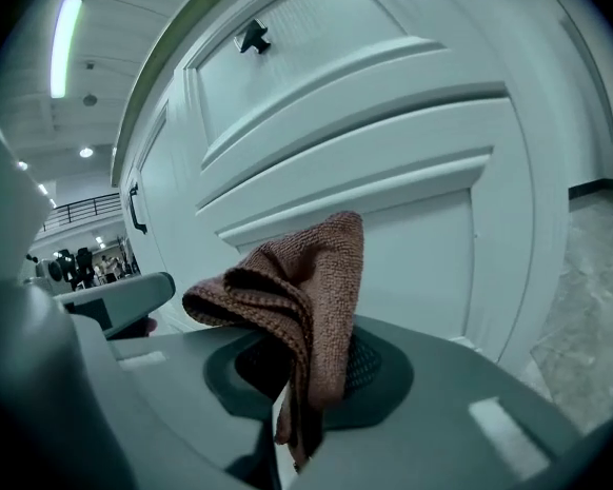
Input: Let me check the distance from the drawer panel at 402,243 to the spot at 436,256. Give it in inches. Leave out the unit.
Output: 1.0
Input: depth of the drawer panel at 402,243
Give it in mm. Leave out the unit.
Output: 92
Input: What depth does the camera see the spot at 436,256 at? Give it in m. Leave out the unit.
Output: 0.085
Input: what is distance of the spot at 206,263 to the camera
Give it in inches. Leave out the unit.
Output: 7.6
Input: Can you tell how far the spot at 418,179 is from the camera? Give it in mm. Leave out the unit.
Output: 71
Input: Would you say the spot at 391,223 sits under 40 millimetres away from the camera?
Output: No
